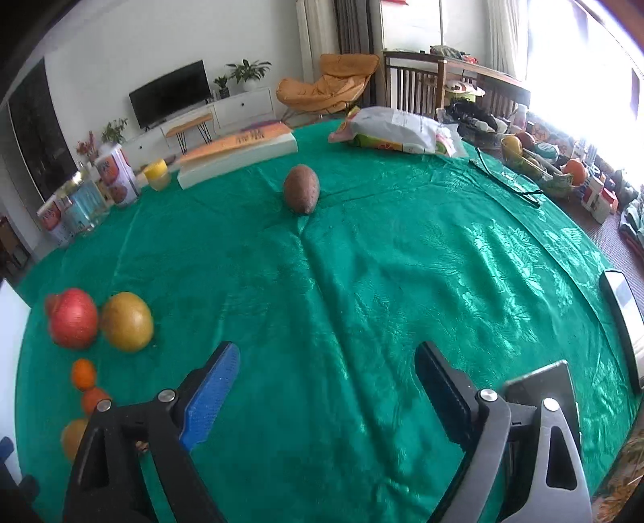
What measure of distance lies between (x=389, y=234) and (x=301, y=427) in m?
0.180

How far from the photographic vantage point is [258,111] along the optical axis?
6.953 ft

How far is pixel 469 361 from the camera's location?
0.144m

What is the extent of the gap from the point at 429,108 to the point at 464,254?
1941 mm

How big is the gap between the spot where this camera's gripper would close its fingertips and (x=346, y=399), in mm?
42

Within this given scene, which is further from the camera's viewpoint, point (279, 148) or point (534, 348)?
point (279, 148)

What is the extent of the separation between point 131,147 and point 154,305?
2.806 metres

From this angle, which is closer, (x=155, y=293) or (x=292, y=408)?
(x=292, y=408)

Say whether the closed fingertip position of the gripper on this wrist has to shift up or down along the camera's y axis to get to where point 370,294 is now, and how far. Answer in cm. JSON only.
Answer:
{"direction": "up", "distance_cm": 2.3}

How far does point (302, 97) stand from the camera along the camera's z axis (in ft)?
4.620

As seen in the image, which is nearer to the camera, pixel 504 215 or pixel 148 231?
pixel 504 215

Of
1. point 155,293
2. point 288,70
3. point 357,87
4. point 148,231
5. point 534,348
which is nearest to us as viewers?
point 534,348

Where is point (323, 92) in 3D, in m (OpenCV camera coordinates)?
(-0.023, -1.534, 1.648)

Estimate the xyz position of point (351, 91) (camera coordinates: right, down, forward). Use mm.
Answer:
(178, -1277, 1355)

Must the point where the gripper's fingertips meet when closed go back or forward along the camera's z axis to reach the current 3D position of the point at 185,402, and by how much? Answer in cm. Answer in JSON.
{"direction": "back", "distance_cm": 6.4}

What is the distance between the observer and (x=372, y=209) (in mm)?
254

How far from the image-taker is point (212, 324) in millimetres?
183

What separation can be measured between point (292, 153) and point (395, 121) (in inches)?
6.94

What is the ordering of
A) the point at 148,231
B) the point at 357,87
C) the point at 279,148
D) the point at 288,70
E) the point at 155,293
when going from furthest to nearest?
the point at 288,70
the point at 357,87
the point at 279,148
the point at 148,231
the point at 155,293

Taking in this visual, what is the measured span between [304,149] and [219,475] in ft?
1.418

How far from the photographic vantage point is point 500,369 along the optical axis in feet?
0.440

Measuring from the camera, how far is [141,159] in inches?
74.21

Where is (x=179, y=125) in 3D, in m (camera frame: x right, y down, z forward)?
(-1.498, -1.548, 1.863)

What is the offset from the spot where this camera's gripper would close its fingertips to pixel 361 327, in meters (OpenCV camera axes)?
(0.024, -0.001, 0.041)

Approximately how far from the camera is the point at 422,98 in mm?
1468

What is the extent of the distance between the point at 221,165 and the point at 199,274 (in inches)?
8.81

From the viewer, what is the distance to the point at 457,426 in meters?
0.065
